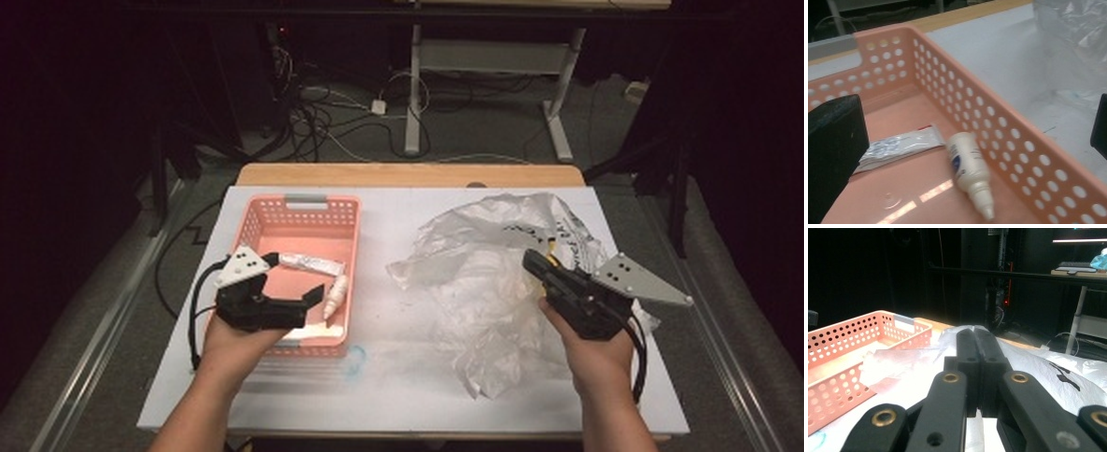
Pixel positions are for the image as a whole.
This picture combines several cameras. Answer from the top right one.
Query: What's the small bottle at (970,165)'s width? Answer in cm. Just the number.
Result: 3.1
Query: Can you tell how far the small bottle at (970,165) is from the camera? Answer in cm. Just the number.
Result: 20.2
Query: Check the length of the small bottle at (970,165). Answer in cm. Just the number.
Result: 7.6
